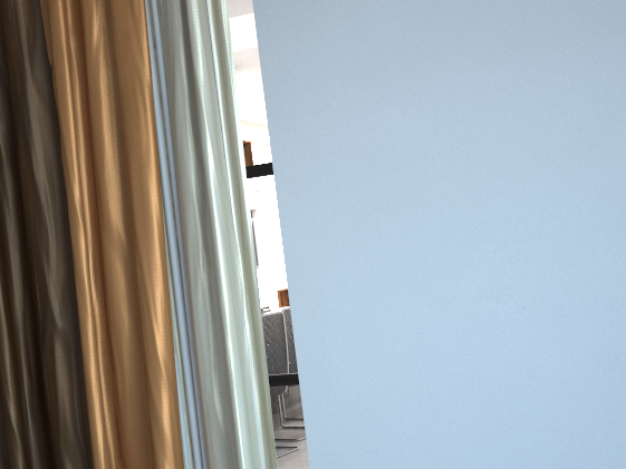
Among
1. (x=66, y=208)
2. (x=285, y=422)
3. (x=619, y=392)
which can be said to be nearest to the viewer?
(x=619, y=392)

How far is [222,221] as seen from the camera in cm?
208

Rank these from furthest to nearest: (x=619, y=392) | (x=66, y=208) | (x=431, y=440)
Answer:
(x=66, y=208) → (x=431, y=440) → (x=619, y=392)

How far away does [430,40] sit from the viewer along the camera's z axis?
6.69ft

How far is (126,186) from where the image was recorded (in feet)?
7.19

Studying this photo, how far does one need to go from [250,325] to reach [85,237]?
0.42 m

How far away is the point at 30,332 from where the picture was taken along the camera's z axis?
228 cm

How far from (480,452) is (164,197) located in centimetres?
87

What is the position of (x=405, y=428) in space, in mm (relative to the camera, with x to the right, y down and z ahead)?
(193, 406, 2073)

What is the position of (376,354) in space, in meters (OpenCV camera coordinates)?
(0.13, 0.25, 2.09)

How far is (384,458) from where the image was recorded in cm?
209

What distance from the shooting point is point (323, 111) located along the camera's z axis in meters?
2.12

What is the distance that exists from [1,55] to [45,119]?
0.68 feet

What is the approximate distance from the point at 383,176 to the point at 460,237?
0.21 meters

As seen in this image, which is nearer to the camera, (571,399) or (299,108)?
(571,399)

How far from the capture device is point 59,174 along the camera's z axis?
225cm

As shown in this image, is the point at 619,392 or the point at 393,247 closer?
the point at 619,392

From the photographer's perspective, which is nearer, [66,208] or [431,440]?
[431,440]

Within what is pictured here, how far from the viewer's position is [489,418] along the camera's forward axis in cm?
202

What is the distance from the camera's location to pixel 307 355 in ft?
7.03

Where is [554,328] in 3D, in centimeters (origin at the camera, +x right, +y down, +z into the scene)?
(47, 18, 197)

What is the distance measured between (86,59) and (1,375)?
74 cm

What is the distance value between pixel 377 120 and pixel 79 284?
74 centimetres
